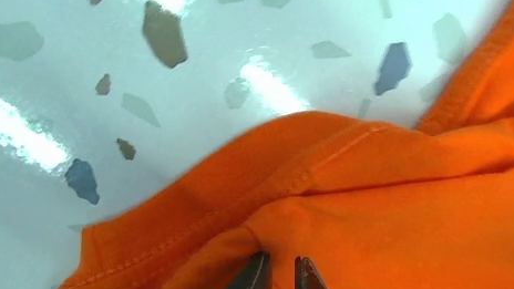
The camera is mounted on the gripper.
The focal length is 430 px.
Q1. From the jaws, how far left or right is the orange cloth at column 490, row 228?
A1. I'd say 9 centimetres to the right.

Q2. How far must you still advance to be level with the orange cloth at column 490, row 228?
A2. 3 centimetres.

